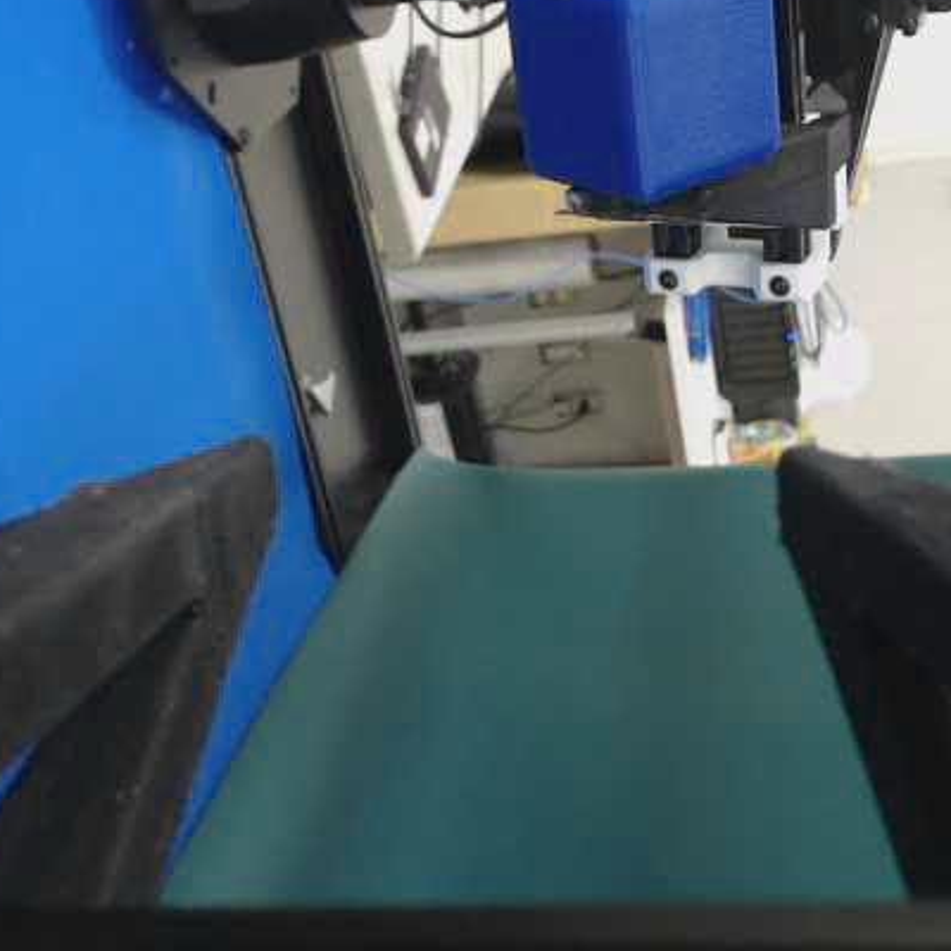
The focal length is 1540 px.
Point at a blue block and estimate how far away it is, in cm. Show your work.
Location: (645, 72)
Edge pixels: (518, 95), (776, 69)
Size in the image = sqrt((776 - 518)^2 + (95 - 69)^2) = 259 px
Actual size ≈ 5.2 cm
Depth = focal length * actual size / size in the image = 1540 * 5.2 / 259 = 30.9 cm
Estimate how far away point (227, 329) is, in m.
0.780
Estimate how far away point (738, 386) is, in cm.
277.6
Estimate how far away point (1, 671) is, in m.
0.099
